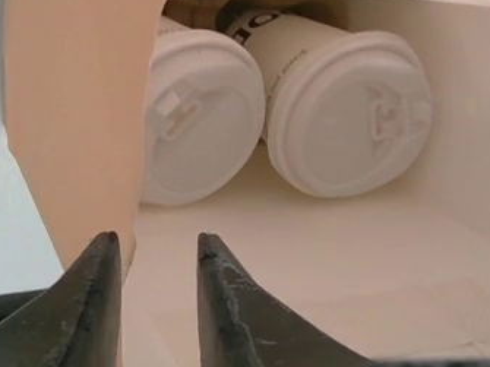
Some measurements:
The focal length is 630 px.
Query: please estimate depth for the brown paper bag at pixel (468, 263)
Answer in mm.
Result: 292
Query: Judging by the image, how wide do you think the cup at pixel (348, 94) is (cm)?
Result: 8.3
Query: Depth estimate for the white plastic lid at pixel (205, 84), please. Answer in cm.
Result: 28.5
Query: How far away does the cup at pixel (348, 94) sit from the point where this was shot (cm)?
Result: 30.9
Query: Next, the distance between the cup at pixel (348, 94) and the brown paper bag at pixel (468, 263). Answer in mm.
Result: 98
